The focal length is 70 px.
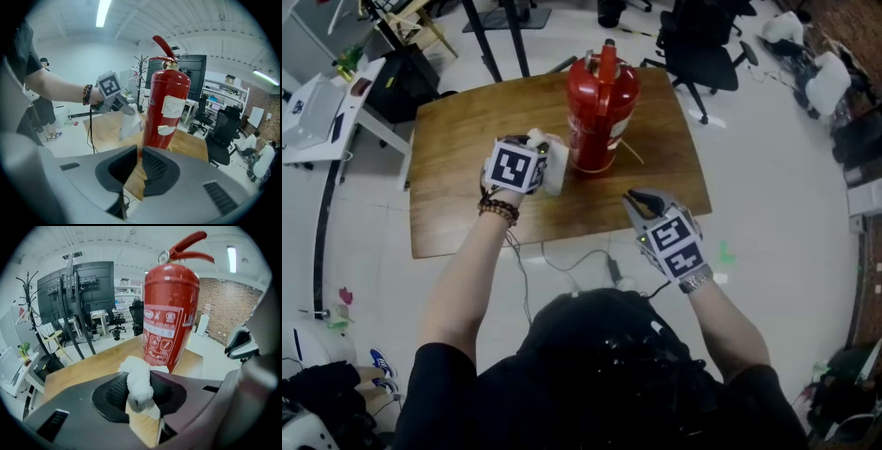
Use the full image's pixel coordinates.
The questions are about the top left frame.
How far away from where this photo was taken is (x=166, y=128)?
0.629 feet

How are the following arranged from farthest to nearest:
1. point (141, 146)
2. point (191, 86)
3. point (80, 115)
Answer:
point (80, 115) → point (191, 86) → point (141, 146)

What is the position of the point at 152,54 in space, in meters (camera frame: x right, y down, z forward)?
(0.566, -2.352, 2.242)

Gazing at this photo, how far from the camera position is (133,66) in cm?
222.5

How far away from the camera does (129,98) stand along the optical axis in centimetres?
150.9

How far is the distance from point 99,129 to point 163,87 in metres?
0.529

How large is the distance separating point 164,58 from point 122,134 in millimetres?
319

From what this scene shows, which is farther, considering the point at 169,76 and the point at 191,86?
the point at 191,86

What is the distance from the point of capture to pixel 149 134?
0.232 m

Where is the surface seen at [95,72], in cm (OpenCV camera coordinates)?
(-135.3, -117.4, 163.4)

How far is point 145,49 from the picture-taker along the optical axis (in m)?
2.015

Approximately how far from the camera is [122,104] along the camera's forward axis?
9.63 inches

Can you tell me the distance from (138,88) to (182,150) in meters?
1.344

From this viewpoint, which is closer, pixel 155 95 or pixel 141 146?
pixel 155 95

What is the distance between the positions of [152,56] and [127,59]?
3.645 ft

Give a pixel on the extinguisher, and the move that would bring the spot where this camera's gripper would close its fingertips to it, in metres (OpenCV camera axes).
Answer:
(165,109), offset (0.079, -0.057, 0.064)

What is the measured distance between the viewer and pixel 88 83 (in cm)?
163.9

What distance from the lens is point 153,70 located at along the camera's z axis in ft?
4.096
